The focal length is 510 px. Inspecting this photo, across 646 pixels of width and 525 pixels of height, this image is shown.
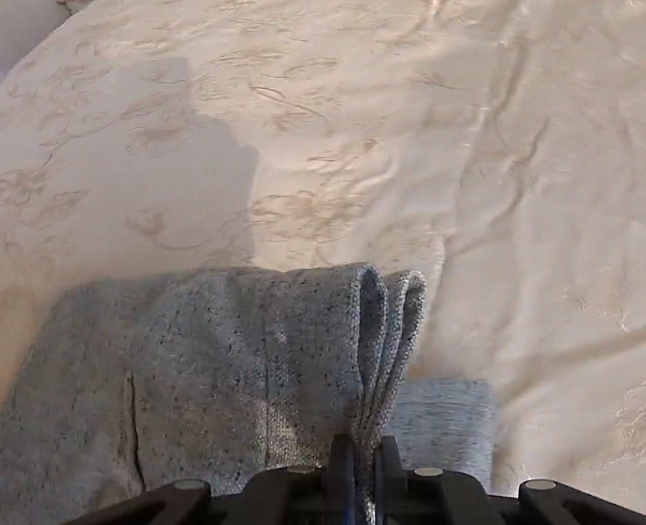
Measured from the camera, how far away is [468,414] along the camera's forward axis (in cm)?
21.2

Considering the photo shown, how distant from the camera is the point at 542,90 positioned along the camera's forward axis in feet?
1.48

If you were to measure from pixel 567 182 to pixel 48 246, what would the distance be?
1.475 ft

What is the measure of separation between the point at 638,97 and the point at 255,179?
0.39 m

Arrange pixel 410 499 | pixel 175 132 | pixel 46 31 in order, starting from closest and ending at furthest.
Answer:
pixel 410 499
pixel 175 132
pixel 46 31

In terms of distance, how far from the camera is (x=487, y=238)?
1.107 feet

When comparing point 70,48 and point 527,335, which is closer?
point 527,335

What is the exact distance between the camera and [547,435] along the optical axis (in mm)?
244

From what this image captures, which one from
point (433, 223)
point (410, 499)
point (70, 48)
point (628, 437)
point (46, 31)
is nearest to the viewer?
point (410, 499)

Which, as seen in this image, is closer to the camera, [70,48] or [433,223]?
[433,223]

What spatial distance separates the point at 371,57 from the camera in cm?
54.0

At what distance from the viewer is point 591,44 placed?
51.0 centimetres

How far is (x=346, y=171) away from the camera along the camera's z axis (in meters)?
0.41

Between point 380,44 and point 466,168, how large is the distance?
256 millimetres

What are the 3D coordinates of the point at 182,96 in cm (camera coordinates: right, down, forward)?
(-16.3, -19.4, 55.4)

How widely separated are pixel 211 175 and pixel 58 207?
0.17 metres

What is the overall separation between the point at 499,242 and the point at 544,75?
25.4cm

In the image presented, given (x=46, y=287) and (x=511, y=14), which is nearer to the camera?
(x=46, y=287)

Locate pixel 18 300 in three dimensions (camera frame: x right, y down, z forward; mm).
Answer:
(-268, 27, 388)

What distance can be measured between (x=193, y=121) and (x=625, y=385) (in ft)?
1.50

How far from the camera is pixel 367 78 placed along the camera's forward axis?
20.02 inches

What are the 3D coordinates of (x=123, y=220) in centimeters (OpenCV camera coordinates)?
(-17.4, -3.9, 42.2)

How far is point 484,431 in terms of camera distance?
0.680ft
